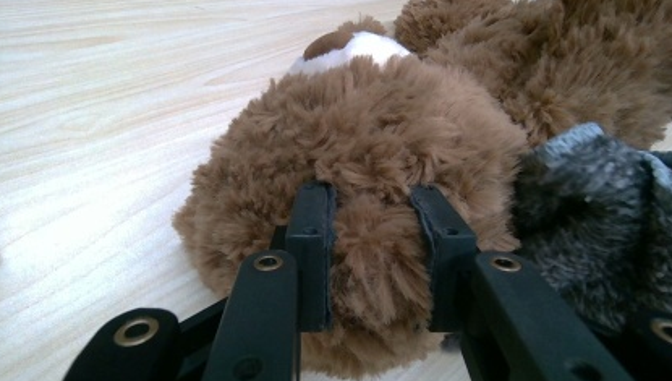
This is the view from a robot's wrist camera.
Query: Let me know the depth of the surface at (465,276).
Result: 3.0 inches.
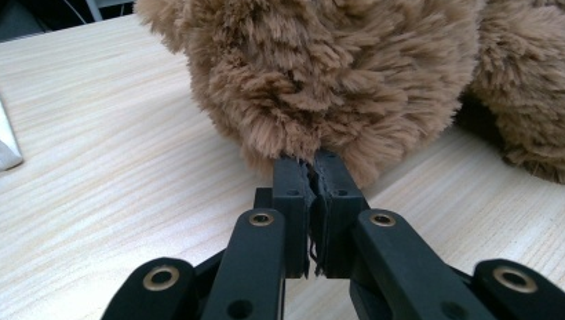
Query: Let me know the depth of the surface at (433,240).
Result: 5.4 inches.
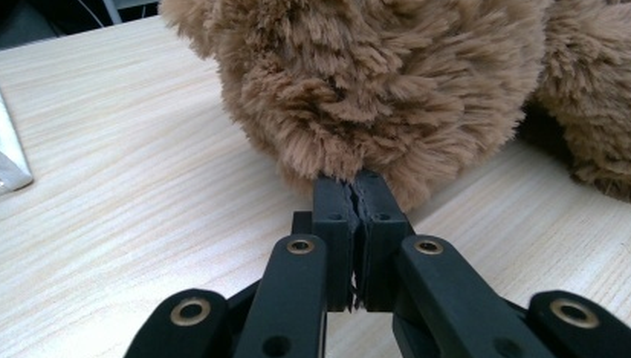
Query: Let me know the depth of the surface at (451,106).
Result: 3.8 inches.
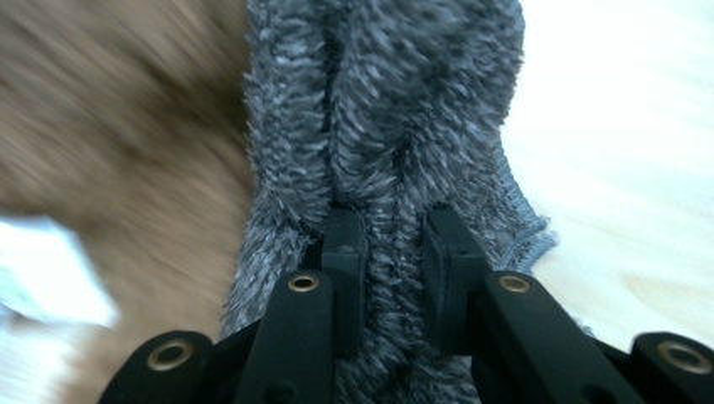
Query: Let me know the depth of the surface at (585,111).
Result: 6.2 inches.
